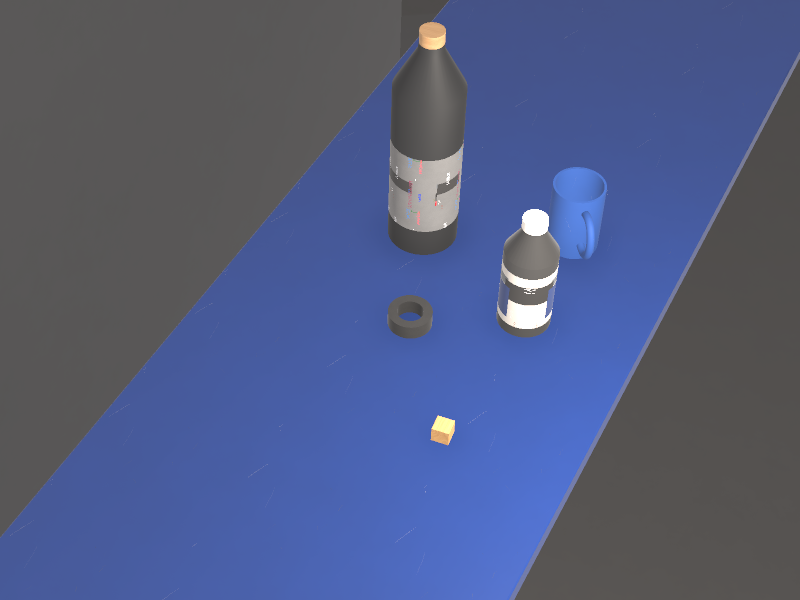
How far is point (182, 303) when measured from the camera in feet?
8.162

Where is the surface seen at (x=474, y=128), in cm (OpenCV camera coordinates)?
(10.2, -23.4, 206.2)

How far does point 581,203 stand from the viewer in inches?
71.75

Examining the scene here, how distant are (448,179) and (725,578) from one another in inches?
47.23

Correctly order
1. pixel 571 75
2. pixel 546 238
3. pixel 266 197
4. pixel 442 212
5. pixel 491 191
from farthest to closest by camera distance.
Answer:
pixel 266 197, pixel 571 75, pixel 491 191, pixel 442 212, pixel 546 238

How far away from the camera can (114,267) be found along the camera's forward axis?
2232 millimetres

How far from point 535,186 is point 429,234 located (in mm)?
197

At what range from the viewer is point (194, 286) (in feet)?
8.225

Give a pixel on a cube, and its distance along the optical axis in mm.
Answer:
(442, 430), 1669 mm

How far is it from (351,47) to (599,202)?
41.19 inches

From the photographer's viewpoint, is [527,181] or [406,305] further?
[527,181]

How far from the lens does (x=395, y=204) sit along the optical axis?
185.2 centimetres

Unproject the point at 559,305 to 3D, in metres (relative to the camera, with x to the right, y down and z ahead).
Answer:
(0.194, 0.007, 1.834)

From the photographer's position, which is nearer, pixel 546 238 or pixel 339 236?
pixel 546 238

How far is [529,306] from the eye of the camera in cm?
175.7

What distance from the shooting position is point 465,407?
171.9cm

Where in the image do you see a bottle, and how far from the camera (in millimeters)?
[426,146], 1760 millimeters

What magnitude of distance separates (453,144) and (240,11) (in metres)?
0.674

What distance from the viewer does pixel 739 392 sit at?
298.3 cm
